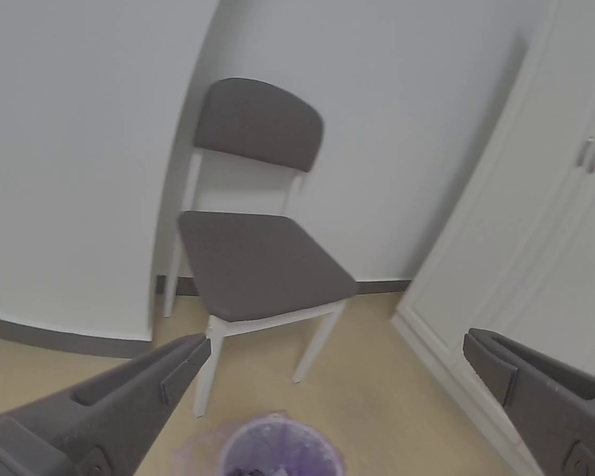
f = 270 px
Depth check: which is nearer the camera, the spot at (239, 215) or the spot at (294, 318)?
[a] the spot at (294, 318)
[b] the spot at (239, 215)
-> a
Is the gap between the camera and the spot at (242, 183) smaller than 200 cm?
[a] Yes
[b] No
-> a
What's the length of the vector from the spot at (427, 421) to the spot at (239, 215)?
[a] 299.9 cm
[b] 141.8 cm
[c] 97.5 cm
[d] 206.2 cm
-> c
